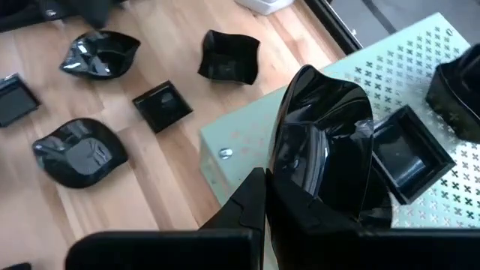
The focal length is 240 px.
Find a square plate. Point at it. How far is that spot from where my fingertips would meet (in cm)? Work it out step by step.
Where the fingertips would meet: at (267, 177), depth: about 10.9 cm
Square plate: at (409, 153), depth: about 20.8 cm
Forward = object depth - fingertip depth = 20.8 - 10.9 = 9.9 cm
Right of the fingertips: about 13.2 cm
Down from the fingertips: about -0.4 cm
Straight-line distance = sqrt(forward^2 + right^2 + down^2) = sqrt(9.9^2 + 13.2^2 + (-0.4)^2) = 16.5 cm
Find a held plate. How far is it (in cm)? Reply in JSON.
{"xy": [322, 142], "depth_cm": 11.3}
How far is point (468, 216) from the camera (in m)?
0.208
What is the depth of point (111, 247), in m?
0.035
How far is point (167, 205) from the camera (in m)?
0.316
